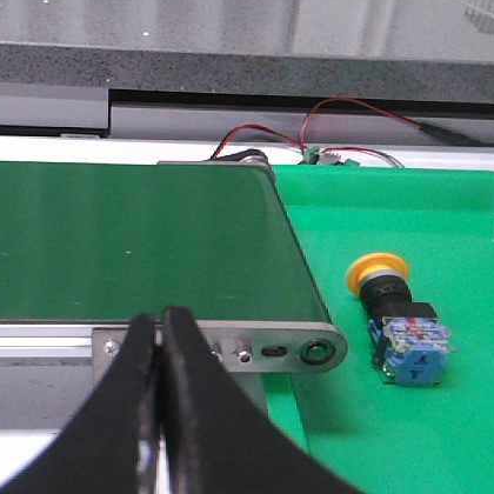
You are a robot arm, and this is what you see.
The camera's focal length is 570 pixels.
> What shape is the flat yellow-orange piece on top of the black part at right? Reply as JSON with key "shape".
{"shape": "round"}
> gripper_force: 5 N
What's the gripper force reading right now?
The gripper force reads 5 N.
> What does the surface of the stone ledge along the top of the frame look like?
It's grey with a fine speckled, granite-like pattern.
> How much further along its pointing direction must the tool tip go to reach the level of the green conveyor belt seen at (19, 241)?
17.7 centimetres
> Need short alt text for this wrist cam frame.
Green workbench with conveyor and small parts
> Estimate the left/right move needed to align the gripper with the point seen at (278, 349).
Right: 5.1 centimetres
